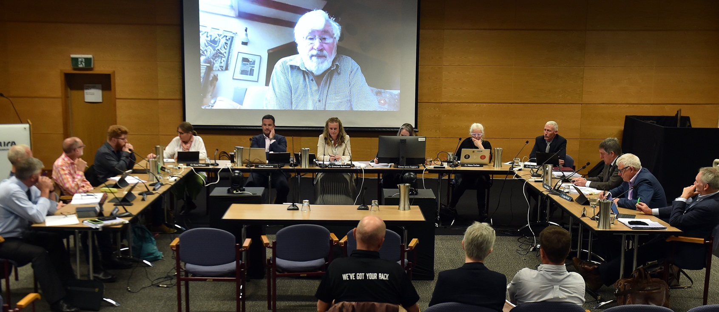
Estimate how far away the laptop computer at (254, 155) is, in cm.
585.5
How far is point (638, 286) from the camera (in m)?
3.508
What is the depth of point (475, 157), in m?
6.094
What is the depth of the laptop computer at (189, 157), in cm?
599.6
